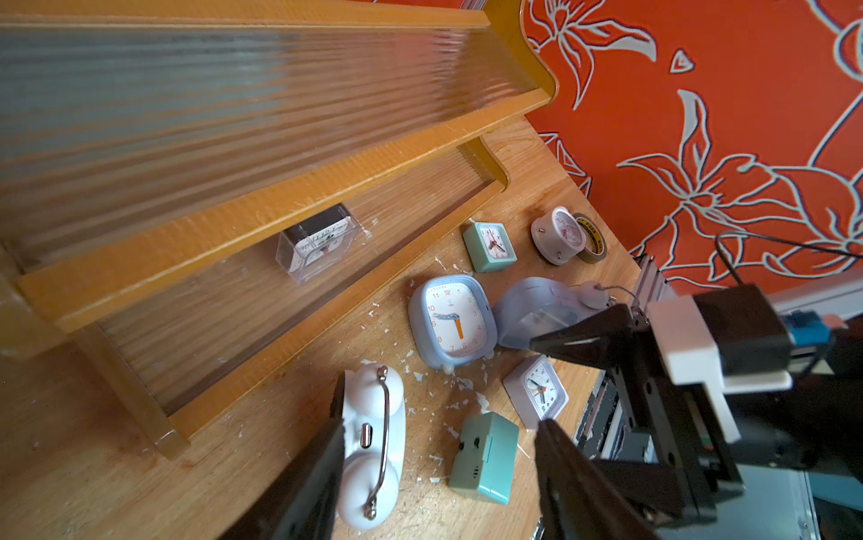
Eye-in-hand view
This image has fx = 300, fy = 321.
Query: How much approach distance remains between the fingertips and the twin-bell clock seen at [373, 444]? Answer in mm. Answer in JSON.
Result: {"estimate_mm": 58}
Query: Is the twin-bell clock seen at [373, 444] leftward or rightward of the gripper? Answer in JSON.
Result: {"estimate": "left"}
